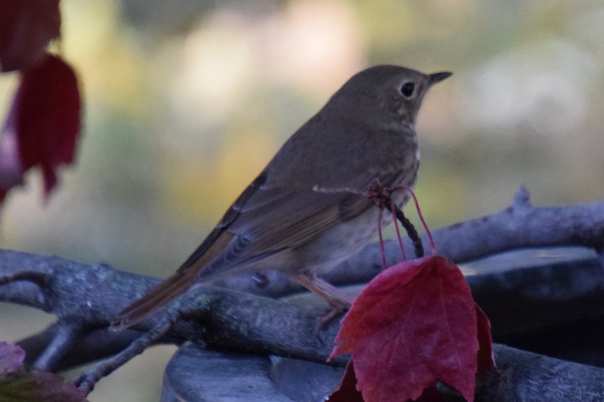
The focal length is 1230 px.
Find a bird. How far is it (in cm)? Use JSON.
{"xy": [313, 193], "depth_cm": 46.4}
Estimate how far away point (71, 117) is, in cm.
24.9
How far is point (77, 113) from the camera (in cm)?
24.9
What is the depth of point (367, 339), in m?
0.305
